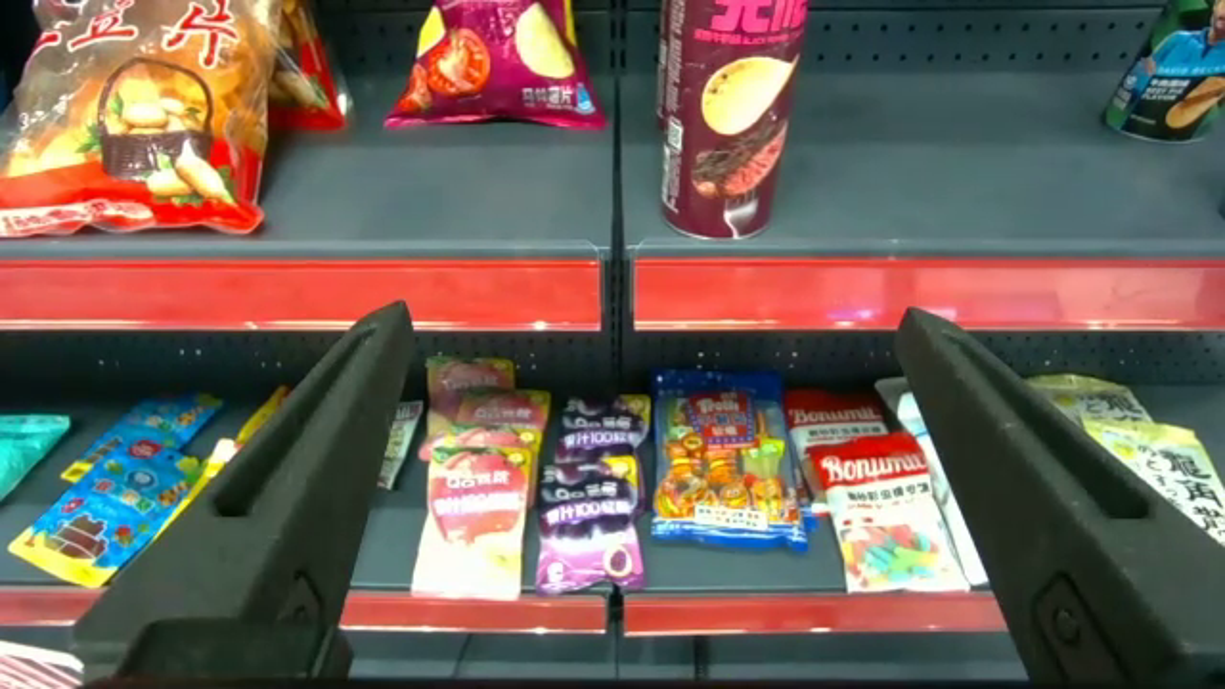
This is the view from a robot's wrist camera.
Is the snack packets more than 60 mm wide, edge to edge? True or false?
True.
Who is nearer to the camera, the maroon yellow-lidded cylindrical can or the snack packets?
maroon yellow-lidded cylindrical can
